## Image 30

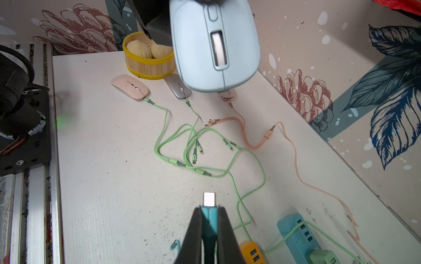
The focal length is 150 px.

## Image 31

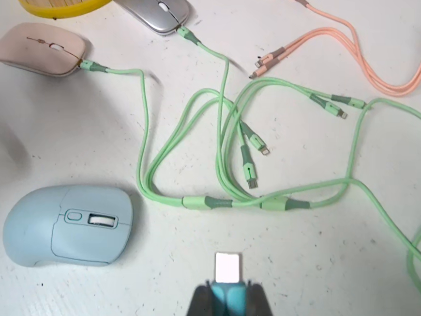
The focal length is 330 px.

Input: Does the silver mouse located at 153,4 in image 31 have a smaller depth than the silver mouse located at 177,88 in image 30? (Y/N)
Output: Y
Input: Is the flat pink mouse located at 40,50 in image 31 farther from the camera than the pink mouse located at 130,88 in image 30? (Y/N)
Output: N
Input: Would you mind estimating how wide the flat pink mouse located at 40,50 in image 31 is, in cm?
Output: roughly 5.7 cm
